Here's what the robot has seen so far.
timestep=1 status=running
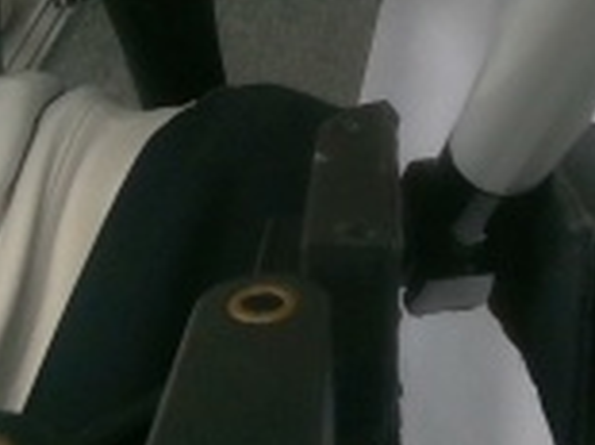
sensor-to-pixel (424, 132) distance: 22.6 centimeters.
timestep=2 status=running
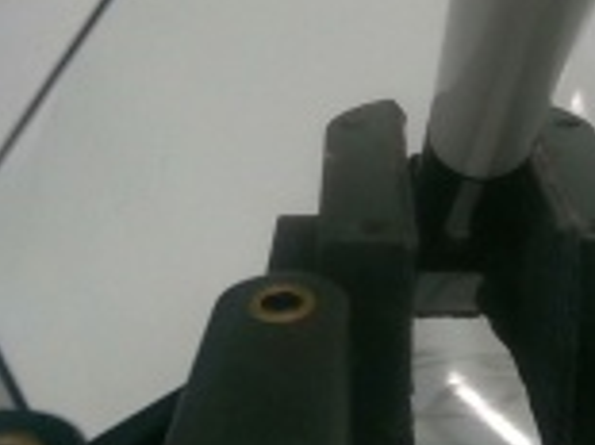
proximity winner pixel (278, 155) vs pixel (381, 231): Pixel (381, 231).
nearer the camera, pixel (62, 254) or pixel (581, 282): Pixel (581, 282).
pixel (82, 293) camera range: 19.1 centimeters.
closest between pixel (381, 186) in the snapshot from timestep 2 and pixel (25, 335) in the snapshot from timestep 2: Pixel (381, 186) in the snapshot from timestep 2.
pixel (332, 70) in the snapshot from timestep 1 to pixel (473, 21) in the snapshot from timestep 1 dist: 126.2 centimeters.
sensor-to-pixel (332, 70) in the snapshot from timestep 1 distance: 148.7 centimeters.
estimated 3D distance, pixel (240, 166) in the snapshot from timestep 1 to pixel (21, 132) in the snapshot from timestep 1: 9.7 centimeters.
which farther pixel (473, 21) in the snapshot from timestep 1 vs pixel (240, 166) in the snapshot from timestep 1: Pixel (240, 166) in the snapshot from timestep 1.
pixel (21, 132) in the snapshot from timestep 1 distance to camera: 35.8 centimeters.
